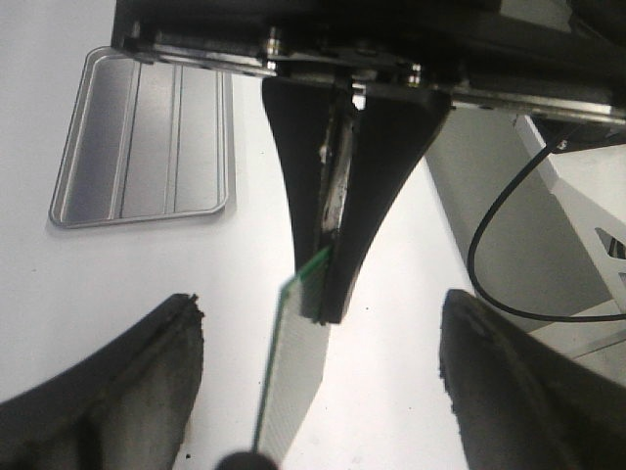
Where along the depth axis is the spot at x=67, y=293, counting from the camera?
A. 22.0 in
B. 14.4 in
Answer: B
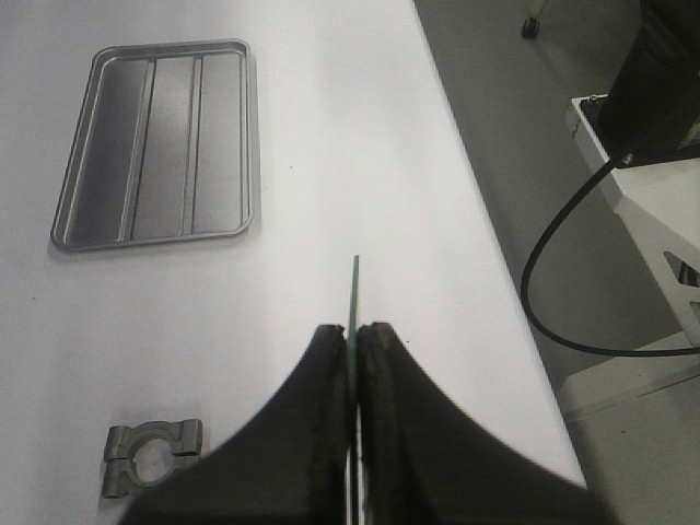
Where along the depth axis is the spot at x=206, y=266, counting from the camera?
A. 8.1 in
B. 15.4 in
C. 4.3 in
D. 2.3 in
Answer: B
